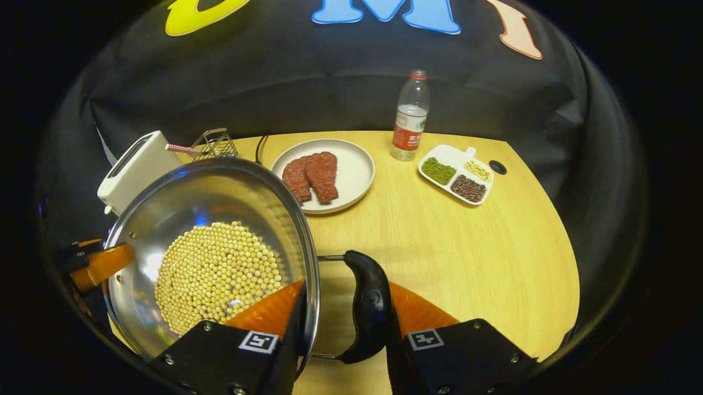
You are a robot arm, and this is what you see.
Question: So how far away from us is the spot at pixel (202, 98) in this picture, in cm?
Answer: 38.6 cm

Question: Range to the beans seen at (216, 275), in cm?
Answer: 16.1 cm

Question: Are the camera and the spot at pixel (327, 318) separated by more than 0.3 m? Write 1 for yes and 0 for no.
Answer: 0

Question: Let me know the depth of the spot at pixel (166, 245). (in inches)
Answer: 6.8 in

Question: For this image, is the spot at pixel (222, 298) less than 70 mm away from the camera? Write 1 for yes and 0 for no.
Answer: 0

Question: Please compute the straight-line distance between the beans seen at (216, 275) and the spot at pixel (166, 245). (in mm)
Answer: 102 mm

